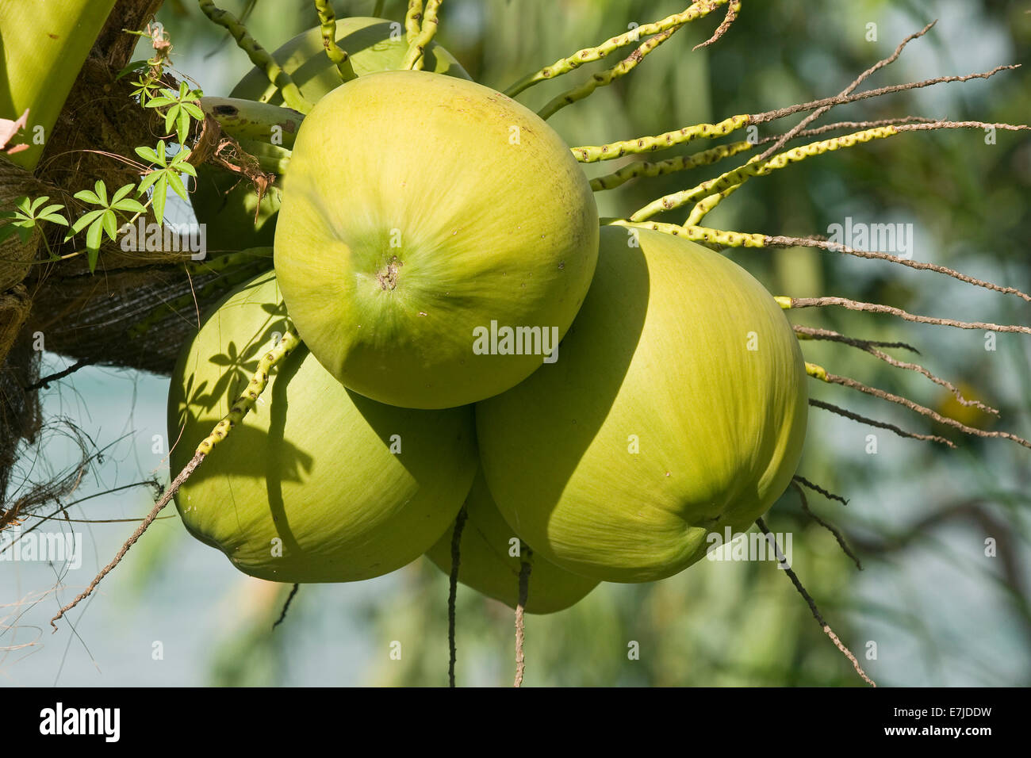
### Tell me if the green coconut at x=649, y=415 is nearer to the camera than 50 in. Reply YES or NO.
YES

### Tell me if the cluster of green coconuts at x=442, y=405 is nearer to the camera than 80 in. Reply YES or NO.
YES

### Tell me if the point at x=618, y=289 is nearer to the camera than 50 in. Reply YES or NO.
YES

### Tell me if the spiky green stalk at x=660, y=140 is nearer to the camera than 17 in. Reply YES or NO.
NO

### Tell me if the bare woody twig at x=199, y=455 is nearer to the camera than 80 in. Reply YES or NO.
YES

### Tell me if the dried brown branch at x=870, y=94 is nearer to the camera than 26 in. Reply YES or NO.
NO

